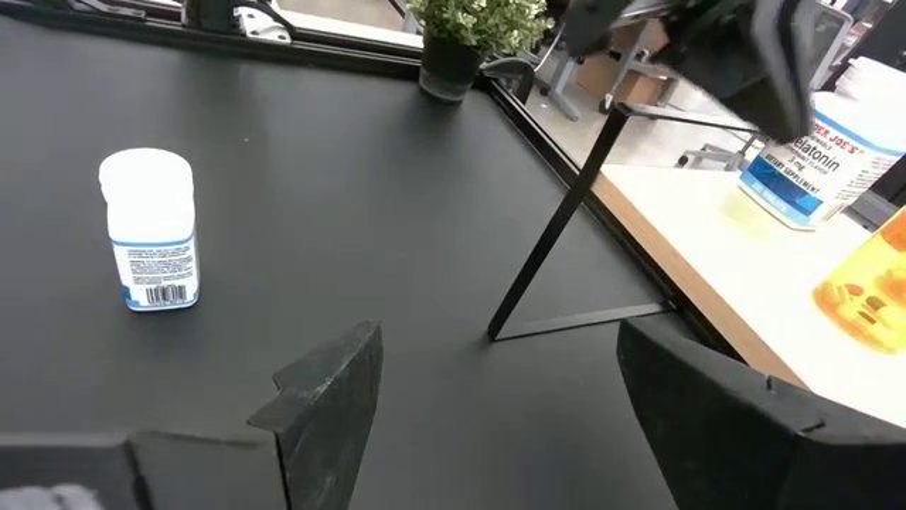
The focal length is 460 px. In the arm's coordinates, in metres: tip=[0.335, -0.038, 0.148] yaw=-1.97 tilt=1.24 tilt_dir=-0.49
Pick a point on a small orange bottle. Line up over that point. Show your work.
Small orange bottle: pixel (859, 295)
Spot straight below the gripper: below the picture
Gap right in the picture ≈ 0.168 m
Gap up in the picture ≈ 0.064 m
Picture right, in the arm's axes = (cos(yaw), sin(yaw)) = (cos(-1.97), sin(-1.97)) = (-0.389, -0.921)
Picture up, in the arm's axes = (-sin(yaw), cos(yaw)) = (0.921, -0.389)
Move = gap right × picture right + gap up × picture up = 0.168 × (-0.389, -0.921) + 0.064 × (0.921, -0.389) = (-0.006, -0.180) m
Goal = tip + move = (0.335, -0.038) + (-0.006, -0.180) = (0.329, -0.218) m
Distance to move = √((-0.006)² + (-0.180)²) = 0.180 m
Lined up to begin with (within 0.02 m)? 0.180 ≥ 0.02, so no
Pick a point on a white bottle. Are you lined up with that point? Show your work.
White bottle: pixel (146, 174)
Spot straight below the gripper: below the picture
Gap right in the picture ≈ -0.150 m
Gap up in the picture ≈ 0.126 m
Picture right, in the arm's axes = (cos(yaw), sin(yaw)) = (cos(-1.97), sin(-1.97)) = (-0.389, -0.921)
Picture up, in the arm's axes = (-sin(yaw), cos(yaw)) = (0.921, -0.389)
Move = gap right × picture right + gap up × picture up = -0.150 × (-0.389, -0.921) + 0.126 × (0.921, -0.389) = (0.174, 0.089) m
Goal = tip + move = (0.335, -0.038) + (0.174, 0.089) = (0.509, 0.051) m
Distance to move = √(0.174² + 0.089²) = 0.195 m
Lined up (within 0.02 m)? 0.195 ≥ 0.02, so no
